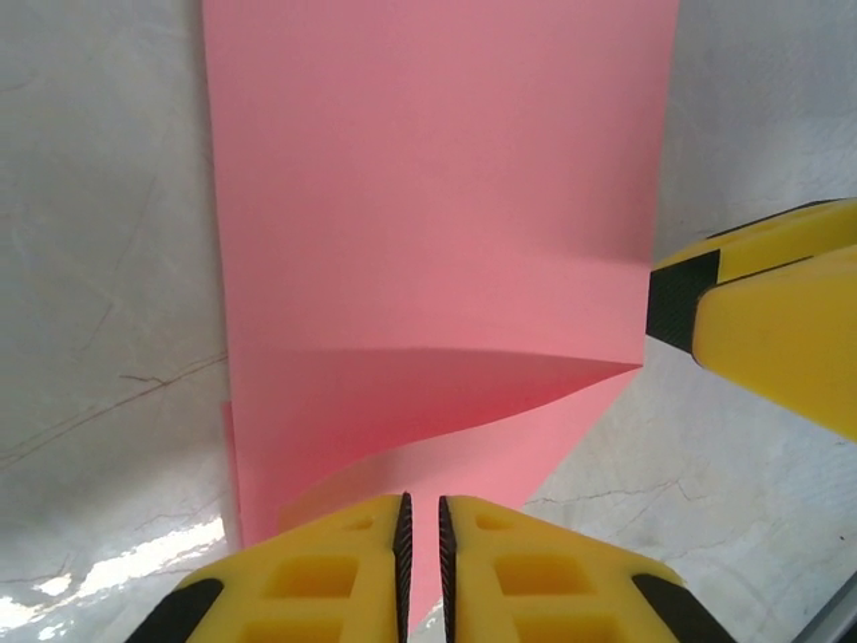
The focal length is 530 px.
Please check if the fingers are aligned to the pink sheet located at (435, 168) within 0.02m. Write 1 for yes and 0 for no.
0

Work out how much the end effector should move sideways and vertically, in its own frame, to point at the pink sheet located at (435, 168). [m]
right by 0.003, up by 0.050

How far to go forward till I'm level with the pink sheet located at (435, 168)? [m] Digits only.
0.063

